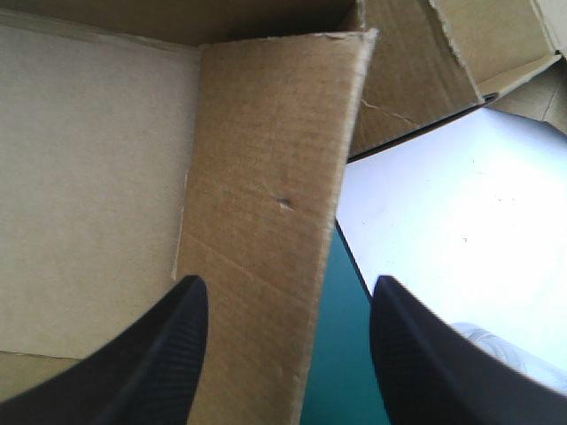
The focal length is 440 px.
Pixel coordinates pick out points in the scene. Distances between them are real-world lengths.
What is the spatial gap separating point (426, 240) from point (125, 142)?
0.196m

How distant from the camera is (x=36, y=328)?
0.242m

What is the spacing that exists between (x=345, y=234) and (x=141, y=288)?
12.7cm

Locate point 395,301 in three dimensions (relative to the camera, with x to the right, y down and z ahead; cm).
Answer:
(2.6, 2.5, 10.1)

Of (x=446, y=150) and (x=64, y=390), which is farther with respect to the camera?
(x=446, y=150)

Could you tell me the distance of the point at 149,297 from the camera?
25.0 cm

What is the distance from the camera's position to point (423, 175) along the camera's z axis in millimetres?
289

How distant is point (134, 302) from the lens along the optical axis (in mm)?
249

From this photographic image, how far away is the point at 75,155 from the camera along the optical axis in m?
0.242

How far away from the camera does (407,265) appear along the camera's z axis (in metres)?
0.287

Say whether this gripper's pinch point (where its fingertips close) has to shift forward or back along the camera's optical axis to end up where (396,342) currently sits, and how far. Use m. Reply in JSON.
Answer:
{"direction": "back", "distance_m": 0.024}

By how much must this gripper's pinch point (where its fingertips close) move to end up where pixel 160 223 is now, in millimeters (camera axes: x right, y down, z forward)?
(-71, -14, 127)

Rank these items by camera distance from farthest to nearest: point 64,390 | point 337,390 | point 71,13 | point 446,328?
point 337,390
point 71,13
point 446,328
point 64,390

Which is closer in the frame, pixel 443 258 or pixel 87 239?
pixel 87 239

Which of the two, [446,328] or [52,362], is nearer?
[446,328]

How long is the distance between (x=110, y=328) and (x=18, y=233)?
72 mm

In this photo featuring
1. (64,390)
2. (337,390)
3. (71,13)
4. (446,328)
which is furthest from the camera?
(337,390)

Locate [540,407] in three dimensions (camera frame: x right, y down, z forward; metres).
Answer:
(0.037, 0.031, 0.063)

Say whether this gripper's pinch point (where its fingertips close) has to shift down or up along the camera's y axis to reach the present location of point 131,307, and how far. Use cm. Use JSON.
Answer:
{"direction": "down", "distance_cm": 3.3}

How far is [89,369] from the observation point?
0.075 m

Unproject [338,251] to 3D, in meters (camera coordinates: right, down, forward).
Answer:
(0.036, 0.038, 0.279)

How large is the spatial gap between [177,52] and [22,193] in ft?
0.374

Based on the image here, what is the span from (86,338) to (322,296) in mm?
139

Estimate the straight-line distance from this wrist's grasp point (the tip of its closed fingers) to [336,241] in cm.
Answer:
16.0

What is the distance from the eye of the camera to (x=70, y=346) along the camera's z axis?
0.245m

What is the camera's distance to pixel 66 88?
24.0cm

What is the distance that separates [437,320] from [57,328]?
22.2 cm
